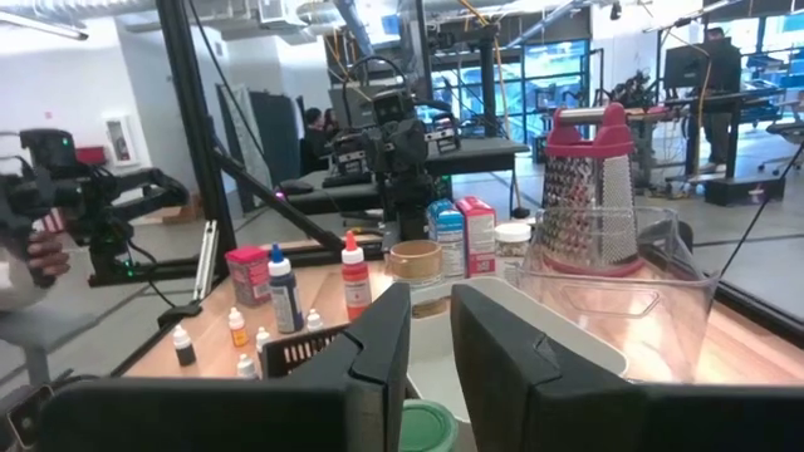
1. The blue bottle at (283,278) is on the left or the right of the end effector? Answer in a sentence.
Compared with the jaws, the blue bottle at (283,278) is off to the left.
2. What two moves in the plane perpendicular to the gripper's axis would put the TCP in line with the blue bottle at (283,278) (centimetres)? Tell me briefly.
It's 15.7 cm to the left and 18.1 cm down.
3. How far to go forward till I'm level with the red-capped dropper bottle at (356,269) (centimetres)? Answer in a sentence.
The approach-axis offset between the TCP and the red-capped dropper bottle at (356,269) is 37.6 cm.
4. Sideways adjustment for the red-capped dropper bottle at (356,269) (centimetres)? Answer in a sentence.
Measured sideways from the fingers, the position of the red-capped dropper bottle at (356,269) is 6.7 cm to the left.
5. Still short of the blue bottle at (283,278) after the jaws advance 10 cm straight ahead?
yes
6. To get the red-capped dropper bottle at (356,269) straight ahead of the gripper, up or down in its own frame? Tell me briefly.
Go down.
